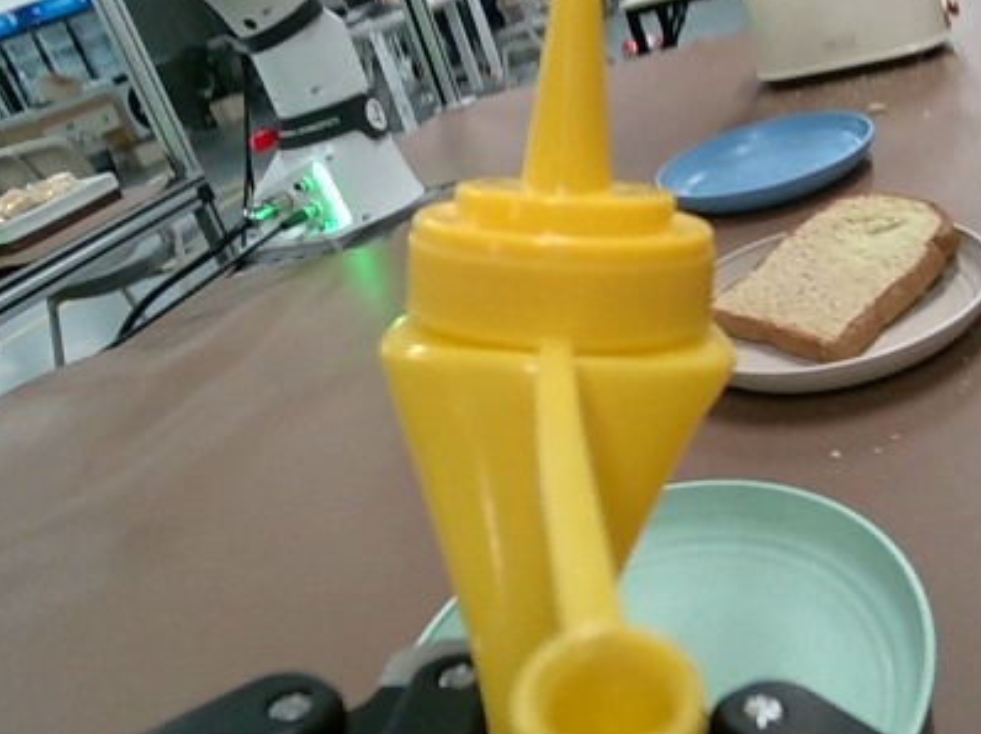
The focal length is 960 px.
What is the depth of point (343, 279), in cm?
96.2
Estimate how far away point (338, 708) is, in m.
0.12
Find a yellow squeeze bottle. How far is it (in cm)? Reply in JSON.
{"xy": [555, 358], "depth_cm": 12.0}
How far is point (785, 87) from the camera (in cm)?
118.9
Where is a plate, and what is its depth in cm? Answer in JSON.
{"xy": [775, 584], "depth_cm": 37.7}
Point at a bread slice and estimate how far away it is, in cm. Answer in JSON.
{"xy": [873, 252], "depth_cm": 57.9}
